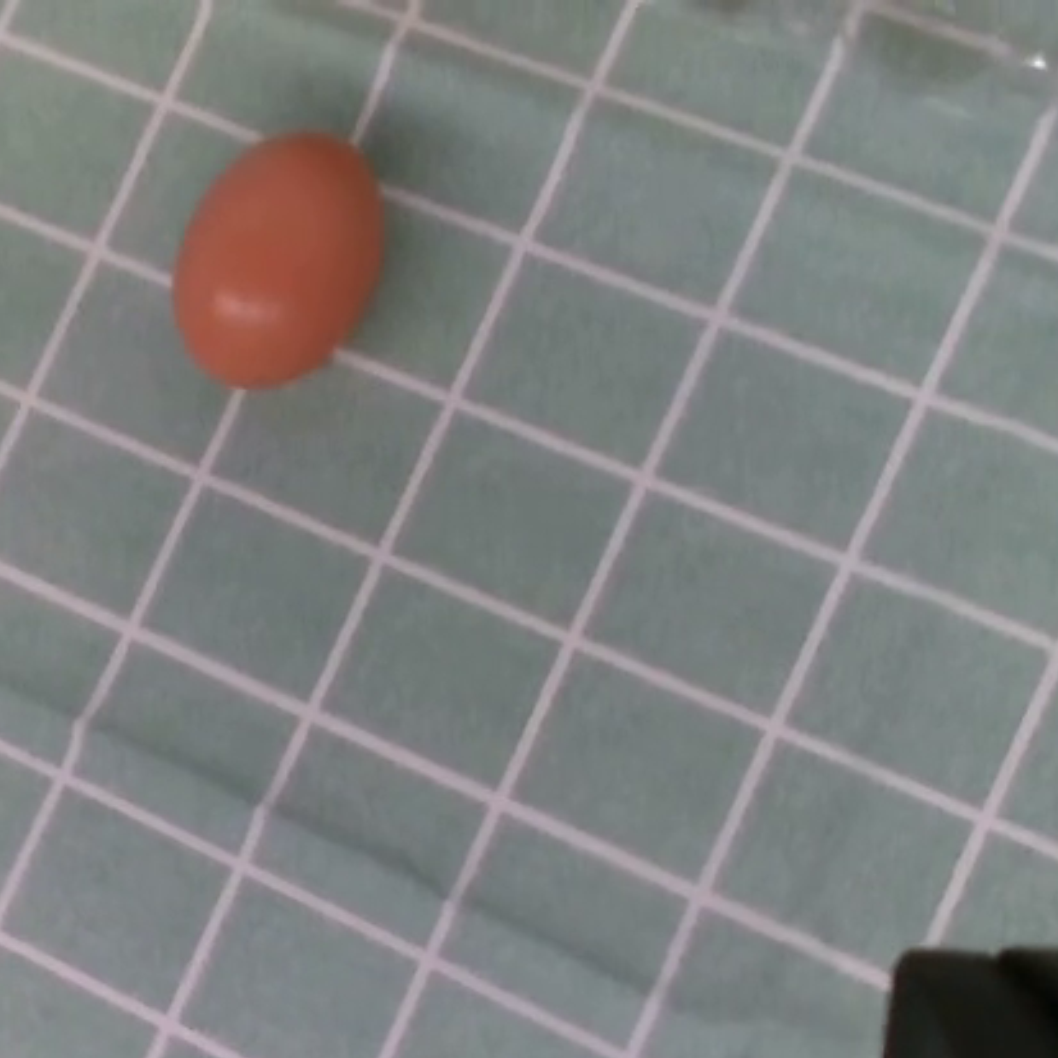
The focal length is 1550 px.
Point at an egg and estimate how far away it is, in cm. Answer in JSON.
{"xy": [283, 236], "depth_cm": 32.8}
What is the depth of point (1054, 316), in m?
0.340
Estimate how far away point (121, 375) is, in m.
0.373
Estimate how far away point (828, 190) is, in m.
0.350
